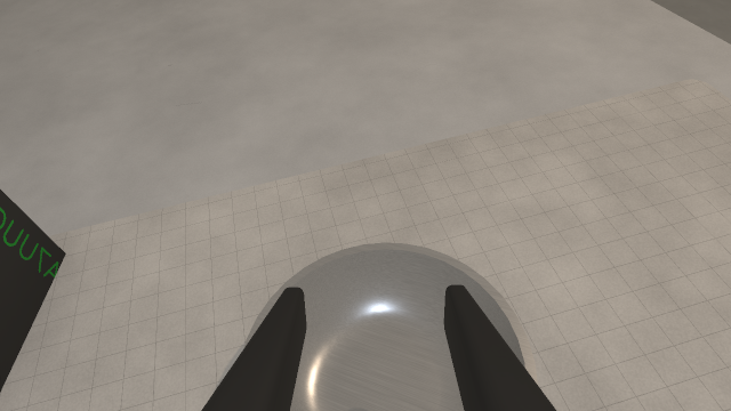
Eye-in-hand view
Given the bowl at (386, 329) and the spot at pixel (254, 2), return the one closer to the camera. the bowl at (386, 329)
Which is closer to the camera if you compare the spot at pixel (145, 74) and the spot at pixel (250, 202)? the spot at pixel (250, 202)
The spot at pixel (33, 59) or the spot at pixel (329, 327): which one is nearer the camera? the spot at pixel (329, 327)
Please tell me the depth of the spot at pixel (193, 347) as seen from the camera. 17.3 centimeters
Estimate depth: the spot at pixel (272, 53). 31.3 centimeters
